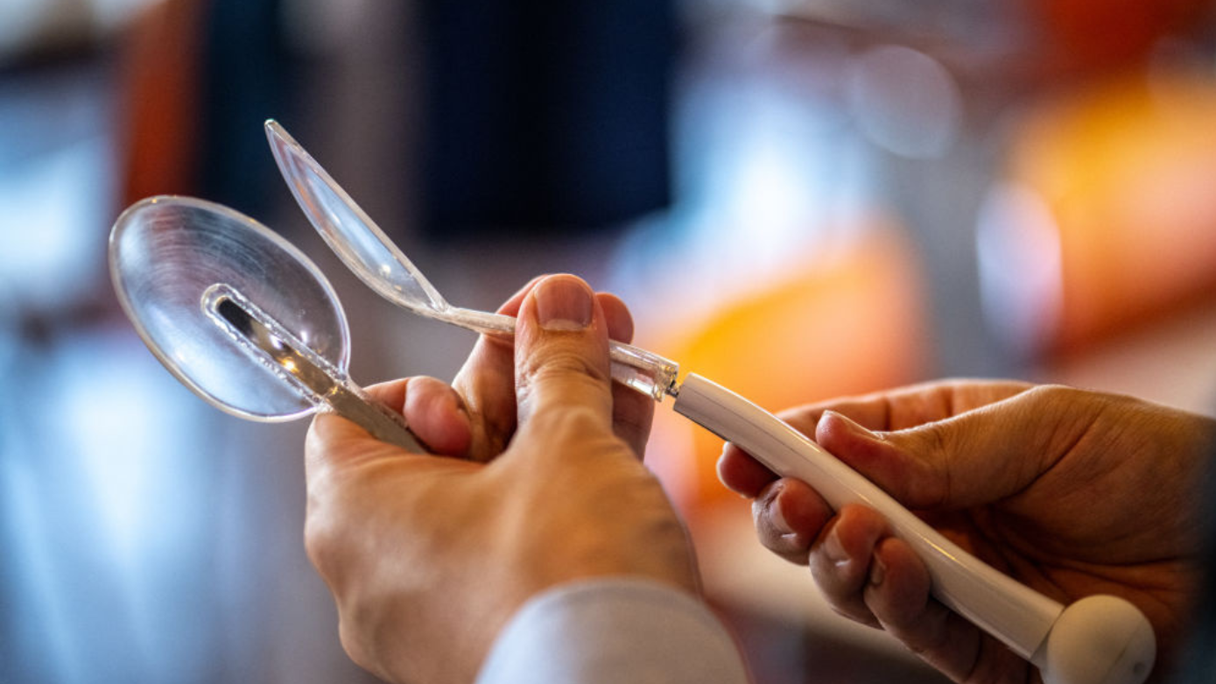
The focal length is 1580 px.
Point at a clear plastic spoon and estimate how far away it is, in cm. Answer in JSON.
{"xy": [771, 443], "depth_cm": 36.2}
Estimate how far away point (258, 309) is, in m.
0.377
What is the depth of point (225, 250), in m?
0.373
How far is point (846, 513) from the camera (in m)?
0.357
